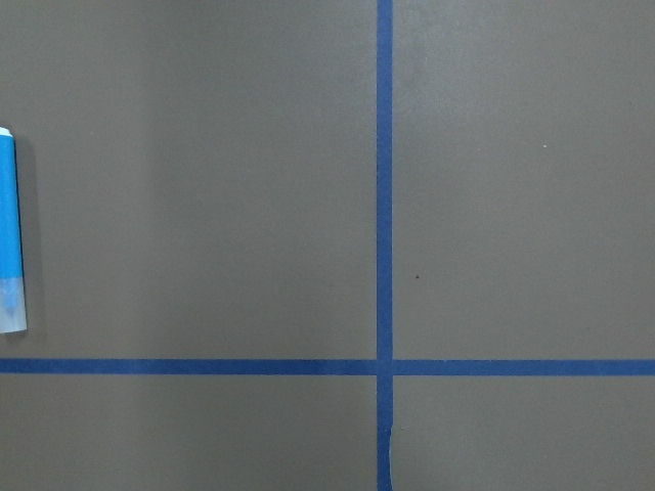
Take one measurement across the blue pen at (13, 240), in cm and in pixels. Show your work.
Actual size ~ 12.7 cm
Edge pixels: (13, 137), (13, 332)
Size in pixels = 332 - 137 = 195 px
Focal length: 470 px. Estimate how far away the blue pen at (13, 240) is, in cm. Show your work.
Distance = focal length * actual size / size in pixels = 470 * 12.7 / 195 = 30.6 cm
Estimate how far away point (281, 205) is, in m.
0.305
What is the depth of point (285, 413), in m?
0.301
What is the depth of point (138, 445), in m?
0.305
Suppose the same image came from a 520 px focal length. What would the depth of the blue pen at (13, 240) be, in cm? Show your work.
Distance = focal length * actual size / size in pixels = 520 * 12.7 / 195 = 33.9 cm
